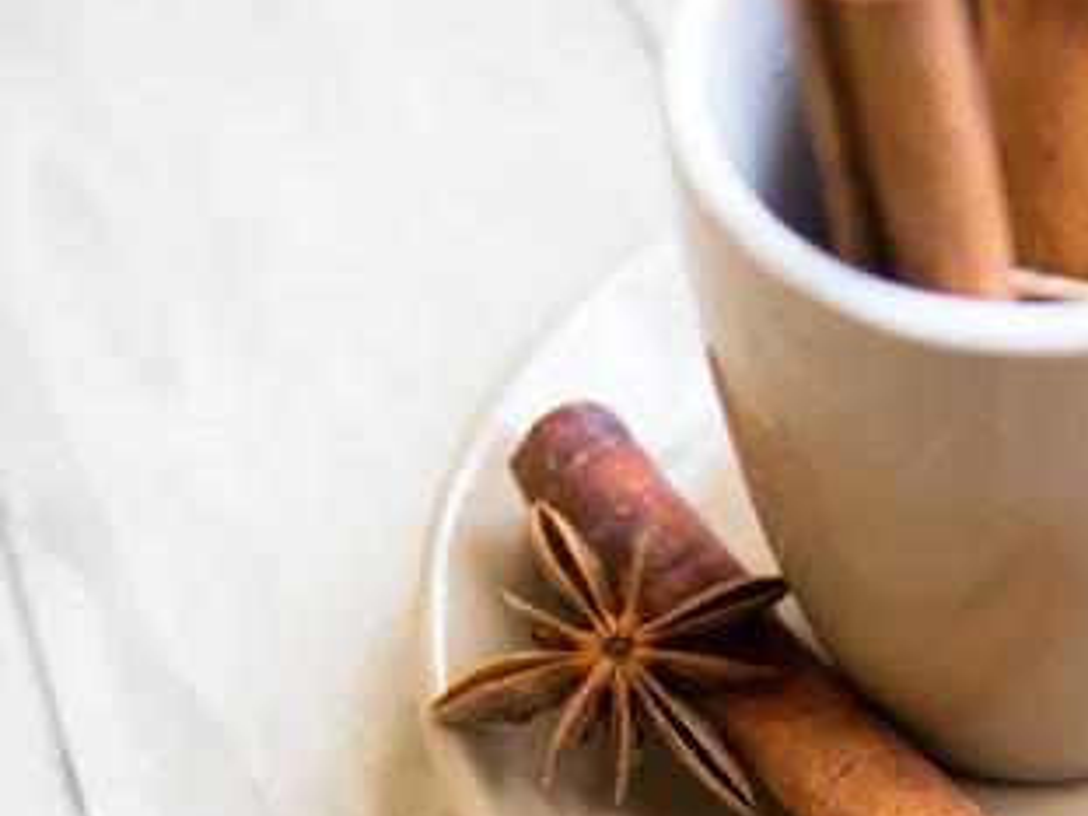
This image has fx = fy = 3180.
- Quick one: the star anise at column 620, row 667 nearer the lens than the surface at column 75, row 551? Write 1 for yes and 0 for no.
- 1
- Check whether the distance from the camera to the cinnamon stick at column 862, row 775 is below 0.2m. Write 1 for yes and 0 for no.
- 0
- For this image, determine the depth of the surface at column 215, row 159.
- 0.364m or so.
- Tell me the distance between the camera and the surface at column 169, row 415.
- Somewhere near 0.341m.
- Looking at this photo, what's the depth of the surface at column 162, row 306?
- 0.351m.
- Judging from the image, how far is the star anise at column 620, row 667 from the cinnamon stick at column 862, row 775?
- 0.024m
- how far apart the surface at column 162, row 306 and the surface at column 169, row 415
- approx 0.016m
